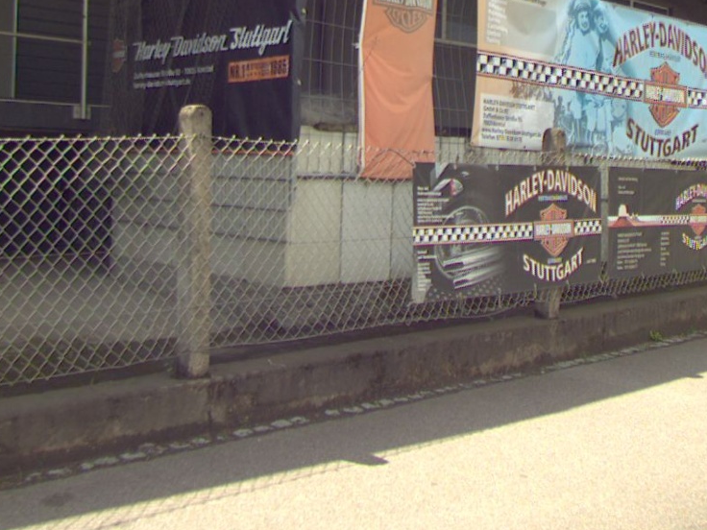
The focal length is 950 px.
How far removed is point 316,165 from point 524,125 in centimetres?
228

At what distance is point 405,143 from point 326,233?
958 millimetres

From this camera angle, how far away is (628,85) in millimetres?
8838

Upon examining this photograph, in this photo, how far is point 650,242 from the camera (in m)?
7.28

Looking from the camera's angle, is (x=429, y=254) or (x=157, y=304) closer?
(x=429, y=254)

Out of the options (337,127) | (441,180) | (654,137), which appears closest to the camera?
(441,180)

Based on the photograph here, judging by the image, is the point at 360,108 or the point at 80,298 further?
the point at 80,298

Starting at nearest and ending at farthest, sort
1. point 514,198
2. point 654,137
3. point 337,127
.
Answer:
point 514,198
point 337,127
point 654,137

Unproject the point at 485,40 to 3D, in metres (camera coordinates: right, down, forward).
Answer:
(1.06, -1.74, 7.55)

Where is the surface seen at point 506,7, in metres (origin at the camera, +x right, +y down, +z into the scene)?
(1.25, -2.03, 7.64)

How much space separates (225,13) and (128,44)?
0.73 meters

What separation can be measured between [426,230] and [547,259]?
1.21 metres

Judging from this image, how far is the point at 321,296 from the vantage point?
21.6 ft

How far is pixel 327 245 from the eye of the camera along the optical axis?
657cm

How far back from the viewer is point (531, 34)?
311 inches

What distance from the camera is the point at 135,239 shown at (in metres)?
7.97

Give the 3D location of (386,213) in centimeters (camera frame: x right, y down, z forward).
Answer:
(24, -36, 691)

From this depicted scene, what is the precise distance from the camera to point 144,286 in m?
7.81

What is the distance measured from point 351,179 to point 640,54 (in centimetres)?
380

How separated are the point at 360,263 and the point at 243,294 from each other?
862mm

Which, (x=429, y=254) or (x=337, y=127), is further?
(x=337, y=127)

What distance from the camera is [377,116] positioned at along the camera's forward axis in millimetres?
6753

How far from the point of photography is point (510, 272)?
19.9 feet
